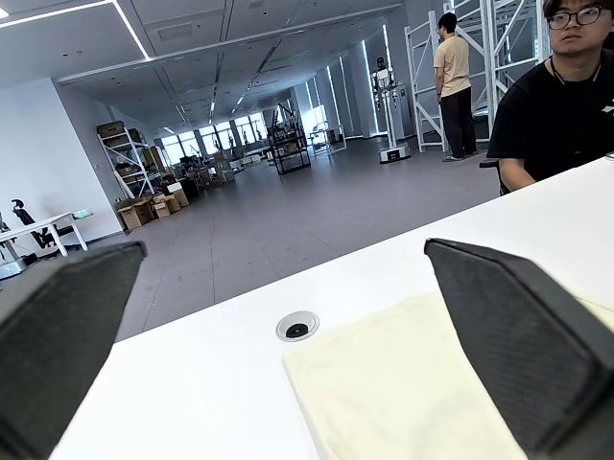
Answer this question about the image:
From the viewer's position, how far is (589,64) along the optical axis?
872 millimetres

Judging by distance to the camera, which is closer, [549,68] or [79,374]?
[79,374]

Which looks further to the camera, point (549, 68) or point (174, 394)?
point (549, 68)

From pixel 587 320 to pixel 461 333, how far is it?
34 mm

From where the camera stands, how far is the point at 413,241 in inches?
21.46

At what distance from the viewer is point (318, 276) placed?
512mm

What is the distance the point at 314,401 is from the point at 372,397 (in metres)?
0.059

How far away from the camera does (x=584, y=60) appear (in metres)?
0.869

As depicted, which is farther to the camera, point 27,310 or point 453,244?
point 453,244

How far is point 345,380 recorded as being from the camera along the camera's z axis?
30.7cm

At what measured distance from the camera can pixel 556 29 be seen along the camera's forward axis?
0.854m

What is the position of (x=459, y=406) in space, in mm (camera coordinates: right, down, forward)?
(134, 143, 253)

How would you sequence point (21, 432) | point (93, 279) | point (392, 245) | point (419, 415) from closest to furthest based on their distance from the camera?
point (21, 432) → point (93, 279) → point (419, 415) → point (392, 245)

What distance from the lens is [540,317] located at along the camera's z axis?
5.1 centimetres

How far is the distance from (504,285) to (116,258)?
3.78 inches

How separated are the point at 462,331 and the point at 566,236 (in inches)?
19.79

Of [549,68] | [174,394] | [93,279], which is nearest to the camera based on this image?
[93,279]

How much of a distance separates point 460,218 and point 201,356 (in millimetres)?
527

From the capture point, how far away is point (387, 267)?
48.3 cm

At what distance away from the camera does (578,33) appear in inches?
32.77

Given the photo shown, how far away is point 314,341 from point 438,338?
5.74 inches

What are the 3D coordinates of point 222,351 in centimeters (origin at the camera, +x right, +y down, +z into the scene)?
(-11.4, 14.9, 39.8)

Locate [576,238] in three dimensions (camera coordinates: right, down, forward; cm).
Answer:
(39.7, -0.6, 42.5)
